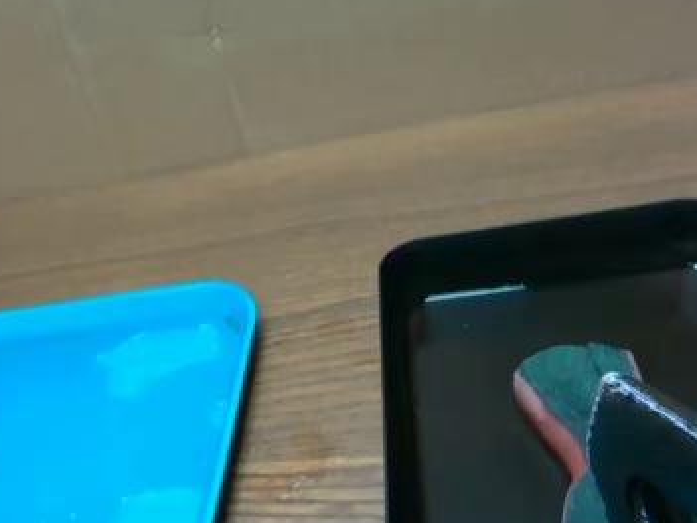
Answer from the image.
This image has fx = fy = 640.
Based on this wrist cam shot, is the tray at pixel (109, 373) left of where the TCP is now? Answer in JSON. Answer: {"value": true}
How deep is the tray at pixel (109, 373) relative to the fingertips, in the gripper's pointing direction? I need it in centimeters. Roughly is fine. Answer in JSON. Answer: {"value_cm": 24}
